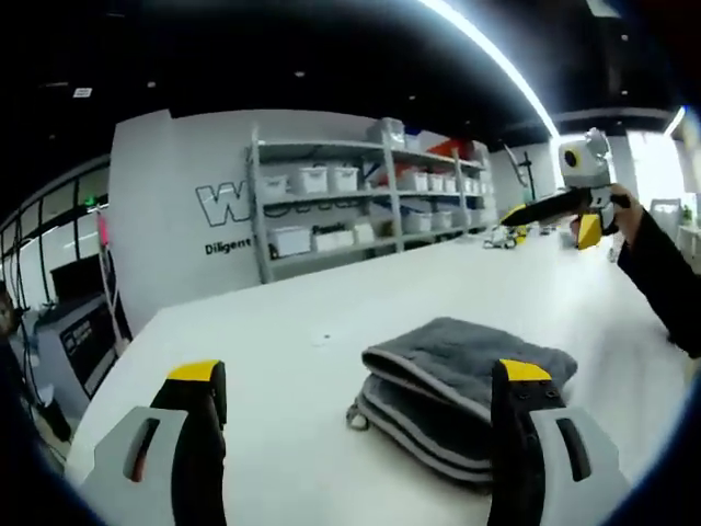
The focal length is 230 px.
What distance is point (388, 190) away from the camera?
2.531 meters

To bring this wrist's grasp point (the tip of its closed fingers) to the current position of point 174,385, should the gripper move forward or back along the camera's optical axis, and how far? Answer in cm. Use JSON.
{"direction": "back", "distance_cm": 6.6}

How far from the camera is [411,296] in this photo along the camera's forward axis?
55.2cm

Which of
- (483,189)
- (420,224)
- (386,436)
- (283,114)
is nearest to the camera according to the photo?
(386,436)

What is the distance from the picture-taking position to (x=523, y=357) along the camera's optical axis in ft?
0.539

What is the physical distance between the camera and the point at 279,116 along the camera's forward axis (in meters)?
2.406

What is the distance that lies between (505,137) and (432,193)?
3.393m

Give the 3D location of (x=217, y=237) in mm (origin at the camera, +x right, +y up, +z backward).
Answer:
(-1462, 264, -2169)

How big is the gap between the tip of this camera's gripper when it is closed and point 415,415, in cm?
8.9

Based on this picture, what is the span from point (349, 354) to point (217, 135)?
279.3 cm

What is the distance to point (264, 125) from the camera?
2.320m

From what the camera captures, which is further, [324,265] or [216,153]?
[324,265]

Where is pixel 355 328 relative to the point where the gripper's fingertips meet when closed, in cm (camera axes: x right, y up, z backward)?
(0.4, -7.3, -29.8)

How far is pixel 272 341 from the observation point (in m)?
0.398

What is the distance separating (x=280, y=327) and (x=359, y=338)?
0.185m

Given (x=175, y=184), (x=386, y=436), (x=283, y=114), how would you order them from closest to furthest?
(x=386, y=436) < (x=175, y=184) < (x=283, y=114)

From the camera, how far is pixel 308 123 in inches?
102.77

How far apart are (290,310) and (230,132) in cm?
258.7

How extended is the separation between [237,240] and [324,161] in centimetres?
144.6

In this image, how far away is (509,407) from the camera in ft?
0.203

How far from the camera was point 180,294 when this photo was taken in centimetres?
194.3

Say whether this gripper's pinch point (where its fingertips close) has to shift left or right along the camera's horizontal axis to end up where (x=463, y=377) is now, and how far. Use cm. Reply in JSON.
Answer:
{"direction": "right", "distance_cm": 8.4}

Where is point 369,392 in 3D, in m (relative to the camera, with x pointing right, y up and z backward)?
(0.014, -0.119, -0.188)

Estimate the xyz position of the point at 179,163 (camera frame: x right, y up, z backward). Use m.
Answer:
(-1.897, 1.062, -1.815)

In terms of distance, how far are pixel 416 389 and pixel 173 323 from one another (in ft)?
2.222

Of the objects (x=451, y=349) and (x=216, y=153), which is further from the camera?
(x=216, y=153)

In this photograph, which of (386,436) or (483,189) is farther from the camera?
(483,189)
